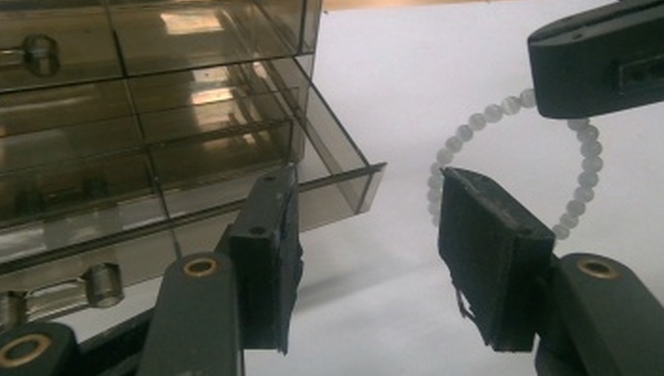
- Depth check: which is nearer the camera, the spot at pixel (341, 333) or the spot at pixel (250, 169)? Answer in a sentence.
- The nearer to the camera, of the spot at pixel (341, 333) and the spot at pixel (250, 169), is the spot at pixel (341, 333).
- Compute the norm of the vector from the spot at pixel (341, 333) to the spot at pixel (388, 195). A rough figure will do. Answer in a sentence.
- The distance from the spot at pixel (341, 333) to the spot at pixel (388, 195) is 9 cm.
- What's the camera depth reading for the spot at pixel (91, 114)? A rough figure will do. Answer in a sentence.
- The distance from the camera to the spot at pixel (91, 114) is 16 cm.
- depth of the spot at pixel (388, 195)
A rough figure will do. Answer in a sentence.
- Along the camera's viewing axis, the spot at pixel (388, 195) is 23 cm out.
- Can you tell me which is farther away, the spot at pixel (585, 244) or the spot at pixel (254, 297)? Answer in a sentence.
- In this photo, of the spot at pixel (585, 244) and the spot at pixel (254, 297), the more distant one is the spot at pixel (585, 244).
